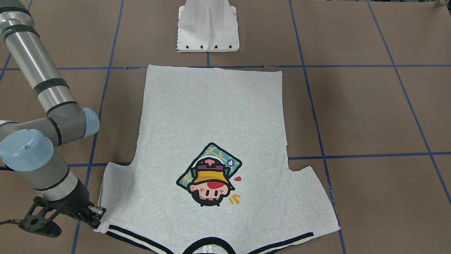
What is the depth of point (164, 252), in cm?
69.6
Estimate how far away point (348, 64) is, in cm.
104.1
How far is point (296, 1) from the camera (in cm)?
119.0
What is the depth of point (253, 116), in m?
0.913
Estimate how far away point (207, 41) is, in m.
1.011
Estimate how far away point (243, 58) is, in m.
1.026
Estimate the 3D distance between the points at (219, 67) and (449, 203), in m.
0.940
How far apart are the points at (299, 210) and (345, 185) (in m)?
0.187
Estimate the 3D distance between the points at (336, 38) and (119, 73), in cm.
95.3
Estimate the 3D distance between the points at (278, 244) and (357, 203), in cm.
30.0
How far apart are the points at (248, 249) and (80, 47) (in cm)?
101.2
